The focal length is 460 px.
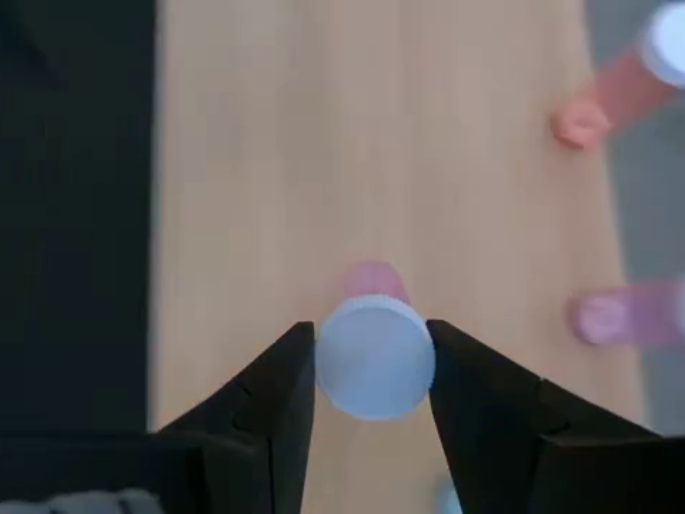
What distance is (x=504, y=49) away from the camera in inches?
8.49

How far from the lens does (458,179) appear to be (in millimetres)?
201

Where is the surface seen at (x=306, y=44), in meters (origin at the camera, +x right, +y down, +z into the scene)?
(-0.016, -0.093, 0.203)

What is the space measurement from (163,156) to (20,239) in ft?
0.20

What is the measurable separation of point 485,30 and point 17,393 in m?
0.25

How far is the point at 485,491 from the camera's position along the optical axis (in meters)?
0.07

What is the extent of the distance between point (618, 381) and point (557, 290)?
1.76 inches

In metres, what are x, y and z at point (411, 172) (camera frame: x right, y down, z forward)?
(0.029, -0.036, 0.199)

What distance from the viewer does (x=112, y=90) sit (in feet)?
0.60

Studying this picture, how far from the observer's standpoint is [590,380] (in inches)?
7.59

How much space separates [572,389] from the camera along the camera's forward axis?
19.1 cm

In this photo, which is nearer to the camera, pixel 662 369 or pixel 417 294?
pixel 417 294

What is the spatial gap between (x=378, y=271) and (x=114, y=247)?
0.10 metres

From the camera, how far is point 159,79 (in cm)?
19.1

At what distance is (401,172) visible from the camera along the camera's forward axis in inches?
7.80

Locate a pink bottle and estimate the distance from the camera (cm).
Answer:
[374, 354], 10.1 cm

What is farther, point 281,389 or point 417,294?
point 417,294

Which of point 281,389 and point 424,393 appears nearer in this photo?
point 281,389
